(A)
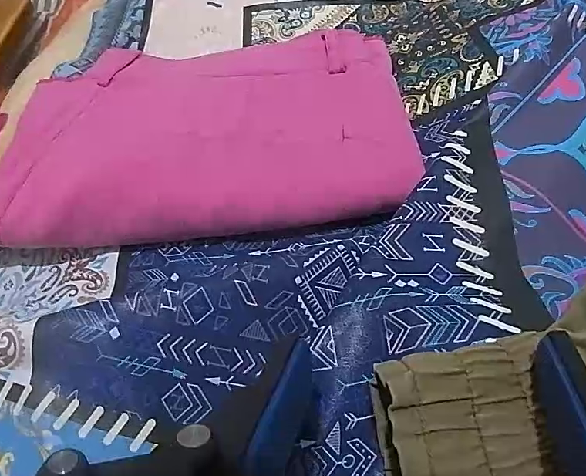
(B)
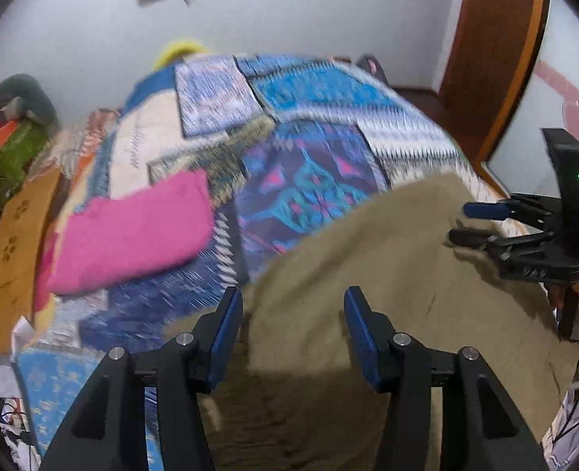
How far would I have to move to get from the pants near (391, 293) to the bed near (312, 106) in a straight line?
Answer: The estimated distance from the bed near (312, 106) to the pants near (391, 293) is 29.3 centimetres.
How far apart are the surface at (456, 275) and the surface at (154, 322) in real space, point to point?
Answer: Taking depth into account, the surface at (456, 275) and the surface at (154, 322) are 27.6 centimetres apart.
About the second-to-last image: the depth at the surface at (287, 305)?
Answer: The estimated depth of the surface at (287, 305) from the camera is 17.6 centimetres.
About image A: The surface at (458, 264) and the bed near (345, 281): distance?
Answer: In the real scene, the surface at (458, 264) and the bed near (345, 281) are separated by 4.2 centimetres, point to point.
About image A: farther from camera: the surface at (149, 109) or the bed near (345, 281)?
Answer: Depth comparison of the surface at (149, 109) and the bed near (345, 281): the farther is the surface at (149, 109).
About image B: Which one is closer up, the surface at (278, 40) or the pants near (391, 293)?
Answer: Between the surface at (278, 40) and the pants near (391, 293), the one more in the foreground is the pants near (391, 293).
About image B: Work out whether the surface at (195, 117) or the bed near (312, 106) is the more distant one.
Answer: Between the surface at (195, 117) and the bed near (312, 106), the greater distance from the camera belongs to the surface at (195, 117).
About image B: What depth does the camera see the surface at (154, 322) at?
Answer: The surface at (154, 322) sits 18.7 centimetres from the camera.
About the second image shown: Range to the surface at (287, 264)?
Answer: The surface at (287, 264) appears at a camera distance of 17.5 centimetres.
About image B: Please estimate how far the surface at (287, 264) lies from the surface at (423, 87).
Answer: As the crow flies, the surface at (287, 264) to the surface at (423, 87) is 244.4 centimetres.
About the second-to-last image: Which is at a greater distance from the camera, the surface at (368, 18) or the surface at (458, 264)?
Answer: Of the two, the surface at (368, 18) and the surface at (458, 264), the farther is the surface at (368, 18).
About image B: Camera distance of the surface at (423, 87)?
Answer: The distance from the camera to the surface at (423, 87) comes out to 172.1 centimetres.
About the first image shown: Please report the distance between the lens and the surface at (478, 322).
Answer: The depth of the surface at (478, 322) is 14.4 centimetres.
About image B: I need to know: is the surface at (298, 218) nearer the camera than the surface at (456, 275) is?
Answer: No
